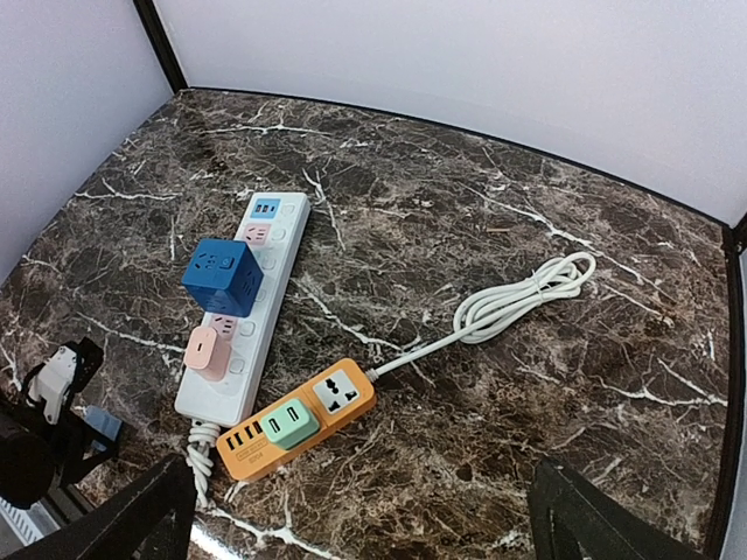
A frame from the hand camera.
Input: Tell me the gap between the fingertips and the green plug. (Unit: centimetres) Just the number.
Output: 22.8
